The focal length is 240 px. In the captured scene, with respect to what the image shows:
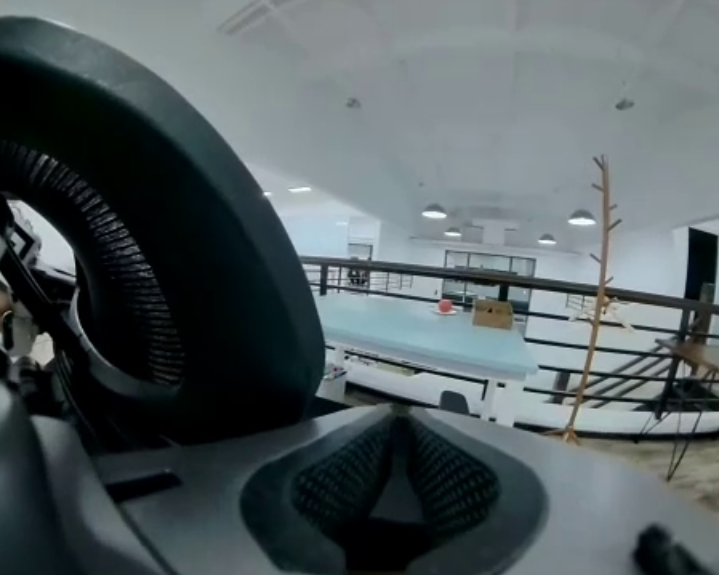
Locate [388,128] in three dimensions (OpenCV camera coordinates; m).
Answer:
(0.482, -3.130, 4.266)

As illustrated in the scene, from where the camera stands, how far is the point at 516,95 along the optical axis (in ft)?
8.37

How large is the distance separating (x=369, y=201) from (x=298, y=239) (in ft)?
11.88

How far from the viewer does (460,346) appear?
82.1 centimetres

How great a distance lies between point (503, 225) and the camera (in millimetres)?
6873

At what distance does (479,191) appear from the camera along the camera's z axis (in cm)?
602.9

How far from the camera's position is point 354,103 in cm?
264.2

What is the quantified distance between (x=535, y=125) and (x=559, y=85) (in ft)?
3.45

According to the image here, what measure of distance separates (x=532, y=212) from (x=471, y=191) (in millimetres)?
2366

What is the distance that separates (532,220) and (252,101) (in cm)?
828.5

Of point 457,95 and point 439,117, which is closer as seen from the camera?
point 457,95

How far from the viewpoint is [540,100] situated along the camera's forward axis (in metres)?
2.45

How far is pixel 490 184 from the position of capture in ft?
18.14

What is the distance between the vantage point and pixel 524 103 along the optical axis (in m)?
2.65

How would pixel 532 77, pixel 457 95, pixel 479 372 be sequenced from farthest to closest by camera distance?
1. pixel 457 95
2. pixel 532 77
3. pixel 479 372

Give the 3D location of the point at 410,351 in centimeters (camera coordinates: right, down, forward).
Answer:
(17.5, 22.4, 81.2)

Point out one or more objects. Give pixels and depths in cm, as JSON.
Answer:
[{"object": "coat stand", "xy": [601, 292], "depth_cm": 86.6}, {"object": "desk", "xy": [429, 330], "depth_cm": 100.7}]

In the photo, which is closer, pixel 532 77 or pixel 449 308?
pixel 449 308
